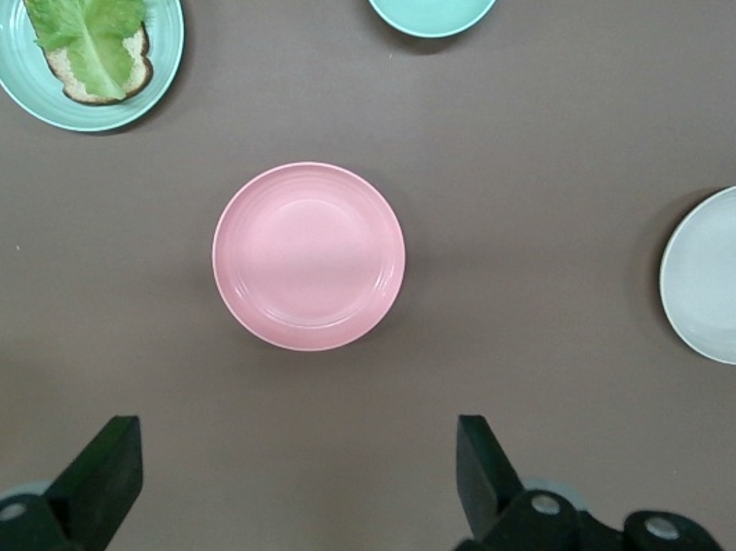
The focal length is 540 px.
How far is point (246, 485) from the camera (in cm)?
61.5
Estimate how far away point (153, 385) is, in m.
0.600
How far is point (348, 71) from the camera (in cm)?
55.1
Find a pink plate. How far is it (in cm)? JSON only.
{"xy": [310, 239], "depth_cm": 57.3}
